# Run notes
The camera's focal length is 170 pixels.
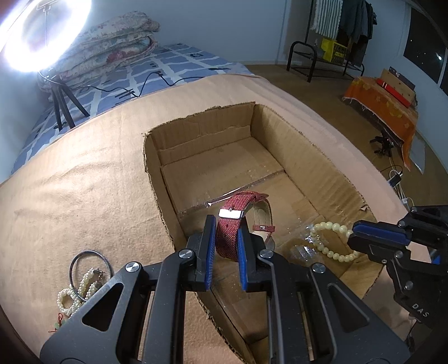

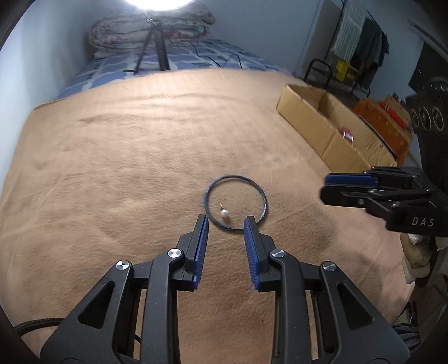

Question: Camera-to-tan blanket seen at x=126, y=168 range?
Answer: 0.192 meters

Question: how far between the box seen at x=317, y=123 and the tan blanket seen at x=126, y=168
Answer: 0.294 meters

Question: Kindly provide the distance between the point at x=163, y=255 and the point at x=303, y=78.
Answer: 2.480 meters

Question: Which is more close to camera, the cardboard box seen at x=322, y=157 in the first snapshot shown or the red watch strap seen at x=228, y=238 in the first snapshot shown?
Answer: the red watch strap

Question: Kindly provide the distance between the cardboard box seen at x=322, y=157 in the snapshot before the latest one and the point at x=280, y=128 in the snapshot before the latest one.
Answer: 0.071 meters

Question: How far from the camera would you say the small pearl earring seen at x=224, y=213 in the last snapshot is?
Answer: 0.175 meters

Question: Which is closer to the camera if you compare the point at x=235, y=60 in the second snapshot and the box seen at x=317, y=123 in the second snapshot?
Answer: the box seen at x=317, y=123 in the second snapshot

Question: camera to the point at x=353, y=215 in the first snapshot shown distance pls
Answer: 0.148 meters

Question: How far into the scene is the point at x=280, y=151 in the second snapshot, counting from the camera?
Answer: 0.258 meters

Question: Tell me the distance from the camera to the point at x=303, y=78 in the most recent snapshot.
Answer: 1.857 meters

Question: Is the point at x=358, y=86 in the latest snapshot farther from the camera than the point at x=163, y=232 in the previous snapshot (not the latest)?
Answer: yes

